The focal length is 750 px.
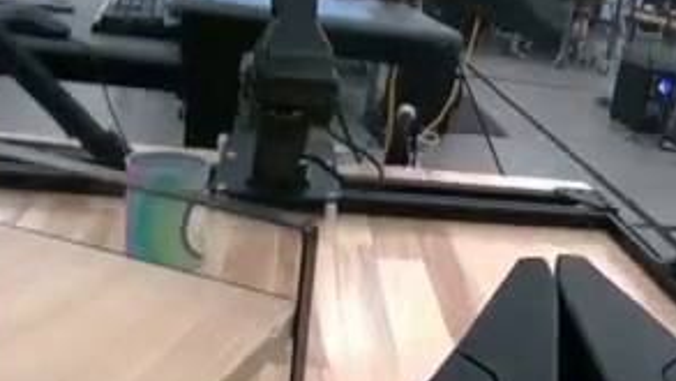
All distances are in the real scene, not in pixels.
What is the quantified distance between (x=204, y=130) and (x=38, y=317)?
1.006 metres

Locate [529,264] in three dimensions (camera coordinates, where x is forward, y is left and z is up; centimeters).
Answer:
(9.9, -2.6, -1.0)

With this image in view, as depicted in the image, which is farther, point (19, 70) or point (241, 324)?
point (19, 70)

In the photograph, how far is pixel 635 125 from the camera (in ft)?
17.545

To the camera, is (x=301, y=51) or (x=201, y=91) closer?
(x=301, y=51)

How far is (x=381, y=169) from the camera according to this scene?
0.911 m

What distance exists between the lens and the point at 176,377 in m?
0.242

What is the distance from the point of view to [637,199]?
3867mm

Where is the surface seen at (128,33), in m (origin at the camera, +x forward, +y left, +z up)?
(1.298, 0.336, 0.259)

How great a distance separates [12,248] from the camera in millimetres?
319

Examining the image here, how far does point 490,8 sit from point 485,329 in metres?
0.343

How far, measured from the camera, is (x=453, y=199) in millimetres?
837

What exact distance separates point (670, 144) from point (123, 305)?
5408 mm

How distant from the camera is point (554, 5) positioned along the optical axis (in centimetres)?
38.2

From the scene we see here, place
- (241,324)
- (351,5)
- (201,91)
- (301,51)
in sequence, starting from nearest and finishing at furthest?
(241,324) < (301,51) < (201,91) < (351,5)

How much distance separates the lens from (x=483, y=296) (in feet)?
2.134

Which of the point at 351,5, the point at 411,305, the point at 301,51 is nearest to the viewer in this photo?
the point at 411,305

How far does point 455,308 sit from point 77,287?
0.389 metres

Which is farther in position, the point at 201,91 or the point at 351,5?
the point at 351,5

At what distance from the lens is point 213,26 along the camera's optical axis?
1.201m

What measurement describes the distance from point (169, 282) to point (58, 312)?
1.65 inches

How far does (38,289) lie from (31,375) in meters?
0.057

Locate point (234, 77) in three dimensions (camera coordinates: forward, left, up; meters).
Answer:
(1.224, 0.157, 0.179)
